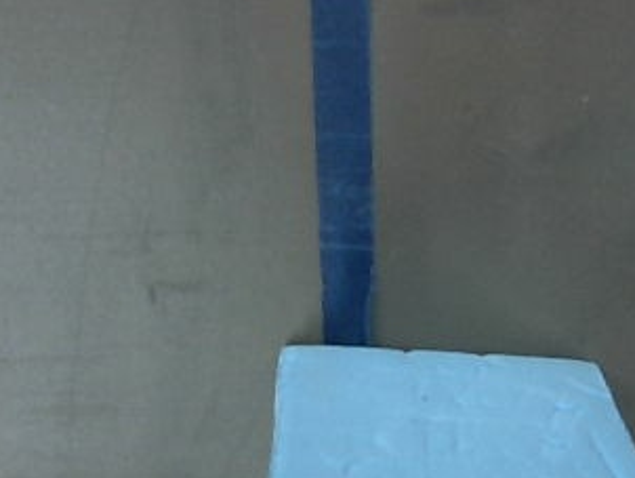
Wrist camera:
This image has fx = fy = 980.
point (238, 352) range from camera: 18.8 centimeters
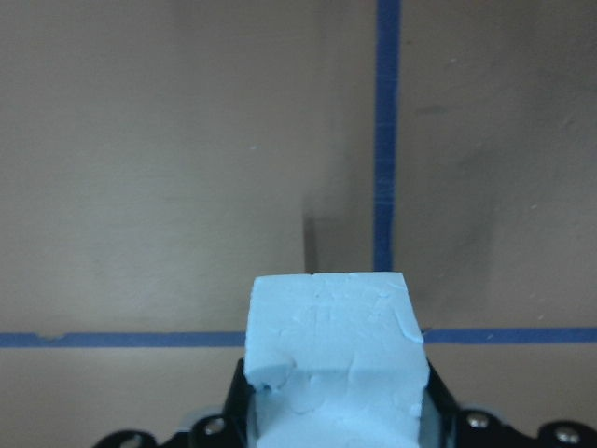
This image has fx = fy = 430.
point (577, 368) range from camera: 23.4 centimeters
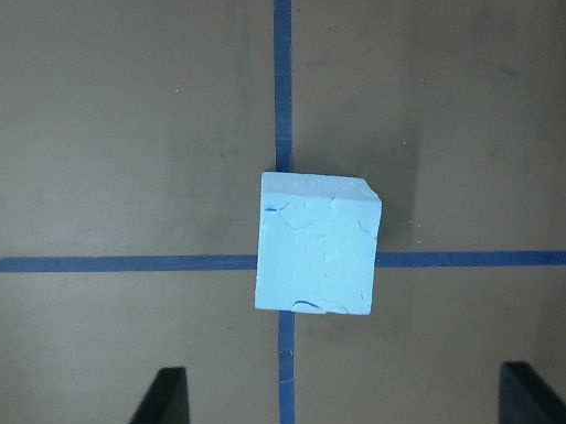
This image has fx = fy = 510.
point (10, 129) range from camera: 29.9 centimeters
